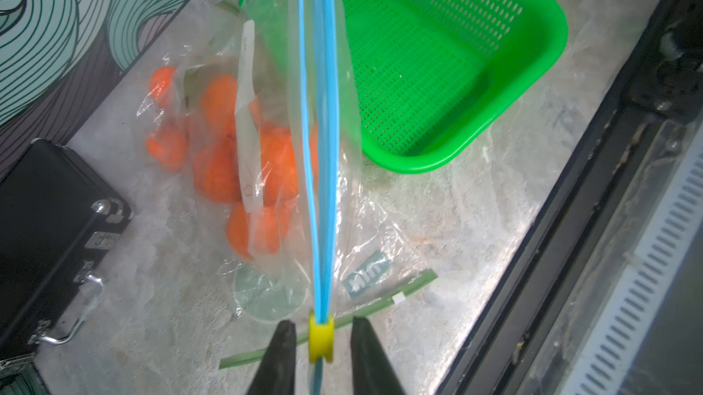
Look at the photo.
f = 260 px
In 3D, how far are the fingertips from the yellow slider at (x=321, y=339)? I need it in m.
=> Approximately 0.009 metres
